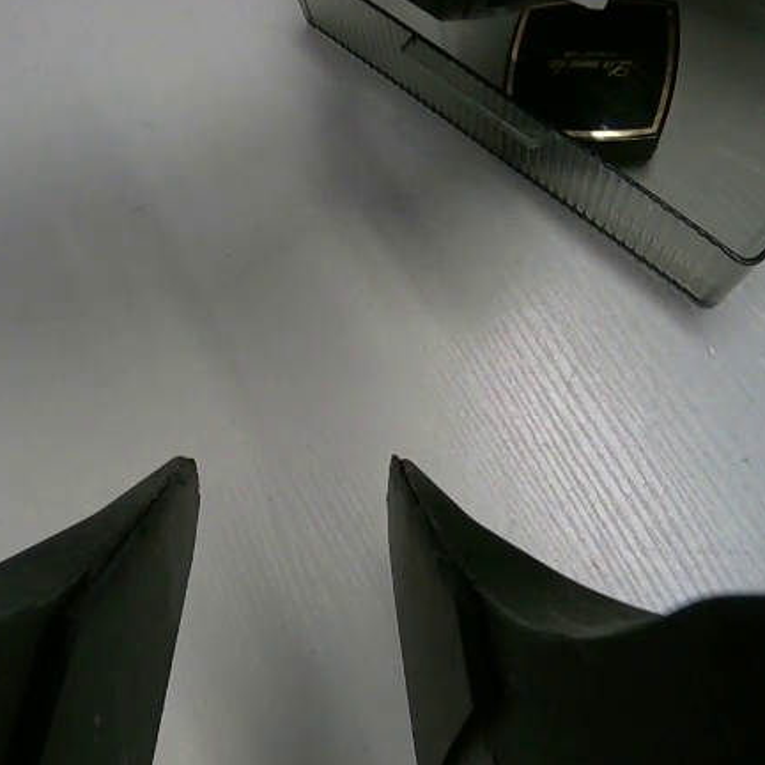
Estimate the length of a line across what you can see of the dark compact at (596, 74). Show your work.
True size ≈ 6.6 cm
Endpoints: (508, 59), (672, 87)
Apparent size = √((672 - 508)² + (87 - 59)²) = 166 px
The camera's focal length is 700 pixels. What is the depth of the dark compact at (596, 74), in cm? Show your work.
Distance = focal length · true size / apparent size = 700 · 6.6 / 166 = 27.8 cm
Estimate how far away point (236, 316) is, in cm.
32.3
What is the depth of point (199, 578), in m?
0.299
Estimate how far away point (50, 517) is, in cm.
32.3
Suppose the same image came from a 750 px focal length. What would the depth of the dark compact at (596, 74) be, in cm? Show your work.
Distance = focal length · true size / apparent size = 750 · 6.6 / 166 = 29.8 cm
